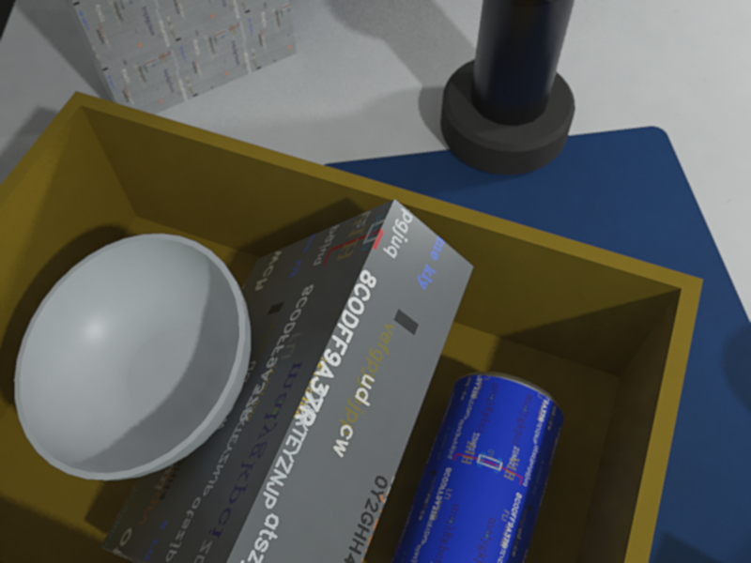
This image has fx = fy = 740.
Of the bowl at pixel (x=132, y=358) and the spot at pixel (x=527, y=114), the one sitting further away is the spot at pixel (x=527, y=114).
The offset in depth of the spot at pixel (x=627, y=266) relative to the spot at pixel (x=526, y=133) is -6.2 in.
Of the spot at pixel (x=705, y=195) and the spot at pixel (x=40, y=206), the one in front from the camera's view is the spot at pixel (x=40, y=206).
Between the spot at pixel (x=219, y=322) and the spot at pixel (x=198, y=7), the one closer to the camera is the spot at pixel (x=219, y=322).
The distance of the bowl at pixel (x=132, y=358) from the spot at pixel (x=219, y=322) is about 2.2 in.
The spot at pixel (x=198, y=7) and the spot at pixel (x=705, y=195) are 16.0 in apart.
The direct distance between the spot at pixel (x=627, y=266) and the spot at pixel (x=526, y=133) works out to 7.4 in.
